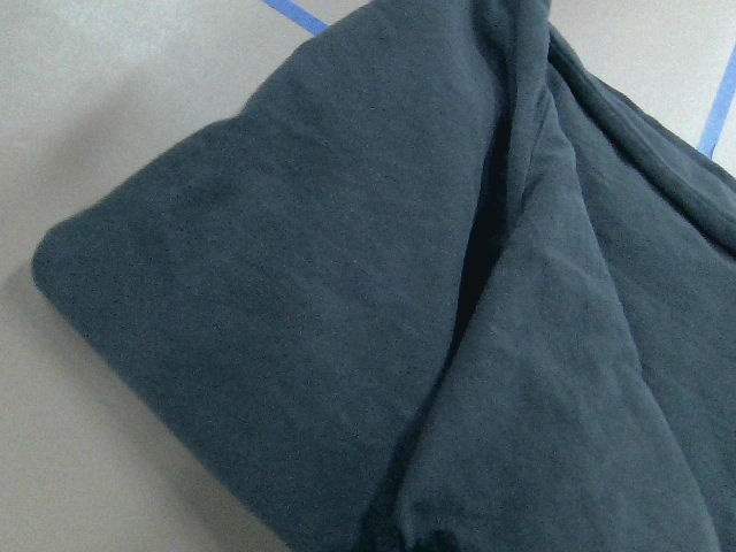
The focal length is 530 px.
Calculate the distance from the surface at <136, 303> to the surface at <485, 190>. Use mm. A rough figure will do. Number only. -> 135
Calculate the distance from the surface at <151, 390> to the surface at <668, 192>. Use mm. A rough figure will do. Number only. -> 242
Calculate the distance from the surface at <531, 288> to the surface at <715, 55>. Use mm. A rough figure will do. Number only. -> 256
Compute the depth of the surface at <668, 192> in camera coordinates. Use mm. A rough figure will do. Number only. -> 255
